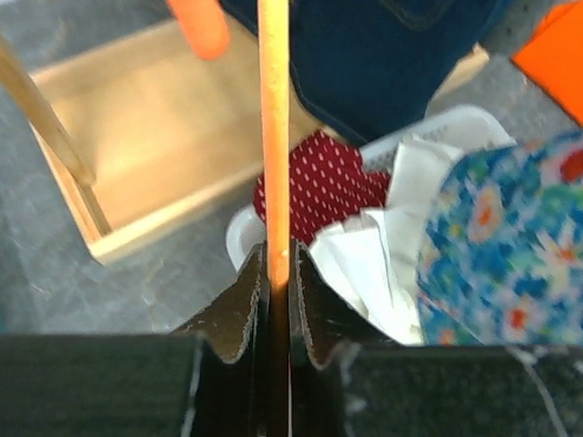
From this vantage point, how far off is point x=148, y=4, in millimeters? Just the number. 636
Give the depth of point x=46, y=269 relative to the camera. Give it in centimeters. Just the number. 52.0
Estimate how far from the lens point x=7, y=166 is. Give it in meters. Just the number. 0.545
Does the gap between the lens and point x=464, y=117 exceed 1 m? No
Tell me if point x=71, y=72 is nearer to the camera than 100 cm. Yes
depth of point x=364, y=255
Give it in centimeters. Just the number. 42.4
